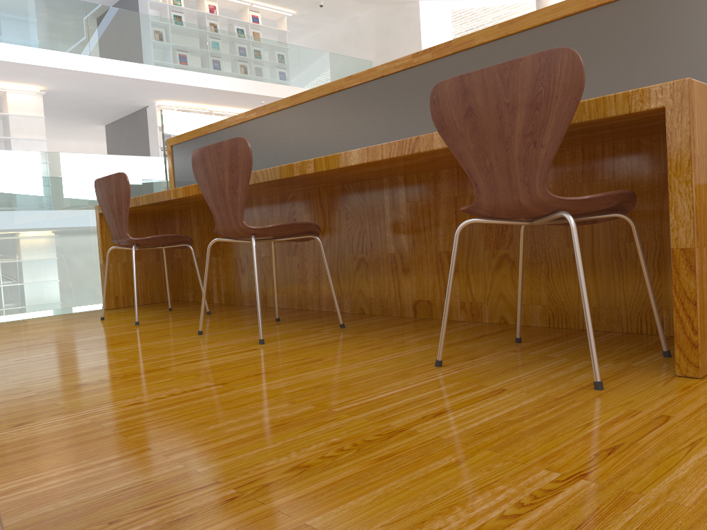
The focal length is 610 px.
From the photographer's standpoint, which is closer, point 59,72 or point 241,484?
point 241,484

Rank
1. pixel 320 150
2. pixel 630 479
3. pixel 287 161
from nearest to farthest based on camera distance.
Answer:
pixel 630 479 → pixel 320 150 → pixel 287 161

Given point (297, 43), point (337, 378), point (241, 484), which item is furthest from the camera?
point (297, 43)

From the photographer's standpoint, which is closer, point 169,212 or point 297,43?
point 169,212

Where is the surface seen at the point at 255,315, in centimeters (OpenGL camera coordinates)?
(-45, -23, -283)

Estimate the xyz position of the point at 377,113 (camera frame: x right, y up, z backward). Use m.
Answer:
(0.10, 0.63, -2.53)

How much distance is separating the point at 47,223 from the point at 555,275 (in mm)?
2734

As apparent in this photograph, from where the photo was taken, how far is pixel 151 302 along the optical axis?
3.72 meters

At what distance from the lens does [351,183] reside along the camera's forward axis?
258 centimetres

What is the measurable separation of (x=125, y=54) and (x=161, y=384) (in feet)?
27.3

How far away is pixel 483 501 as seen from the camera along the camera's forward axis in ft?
2.46

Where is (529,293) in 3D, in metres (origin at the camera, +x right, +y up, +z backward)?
(0.58, -0.09, -2.02)

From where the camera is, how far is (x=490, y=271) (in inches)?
83.7

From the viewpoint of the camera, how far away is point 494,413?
3.62ft

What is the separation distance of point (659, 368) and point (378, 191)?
1386mm

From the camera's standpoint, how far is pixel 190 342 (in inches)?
84.1

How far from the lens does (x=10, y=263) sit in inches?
127

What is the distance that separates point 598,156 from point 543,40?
444 millimetres

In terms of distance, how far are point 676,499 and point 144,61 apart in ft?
30.7

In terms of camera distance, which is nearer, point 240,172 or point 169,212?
point 240,172

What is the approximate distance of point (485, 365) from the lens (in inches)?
58.8

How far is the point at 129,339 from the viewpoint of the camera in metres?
2.31

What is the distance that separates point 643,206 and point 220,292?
2362mm
